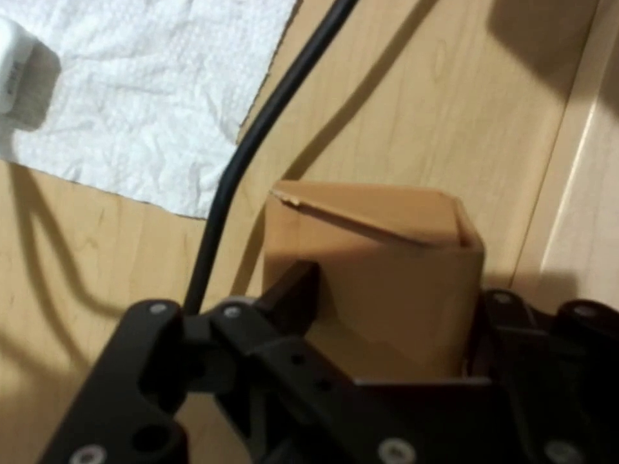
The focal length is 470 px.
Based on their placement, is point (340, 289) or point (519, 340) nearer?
point (519, 340)

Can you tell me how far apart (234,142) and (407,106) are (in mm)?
83

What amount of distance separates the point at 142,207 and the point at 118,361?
0.108 metres

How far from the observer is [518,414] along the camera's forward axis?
8.3cm

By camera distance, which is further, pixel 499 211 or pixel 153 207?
pixel 499 211

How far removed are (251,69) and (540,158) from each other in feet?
0.507

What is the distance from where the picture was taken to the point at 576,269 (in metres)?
0.248

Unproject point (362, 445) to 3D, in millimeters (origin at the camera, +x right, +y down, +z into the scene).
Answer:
(8, 32, 71)

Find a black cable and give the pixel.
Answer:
(261, 128)

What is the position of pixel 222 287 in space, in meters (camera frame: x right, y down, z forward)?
(-0.039, 0.025, 0.212)

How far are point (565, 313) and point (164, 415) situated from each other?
0.326 ft

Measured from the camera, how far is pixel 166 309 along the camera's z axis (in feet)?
0.381

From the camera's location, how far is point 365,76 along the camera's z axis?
0.214 m

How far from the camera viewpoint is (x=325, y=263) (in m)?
0.152

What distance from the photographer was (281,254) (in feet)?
0.518

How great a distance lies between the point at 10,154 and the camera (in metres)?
0.174

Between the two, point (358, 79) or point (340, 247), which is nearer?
point (340, 247)

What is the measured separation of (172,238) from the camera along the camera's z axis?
0.660 feet
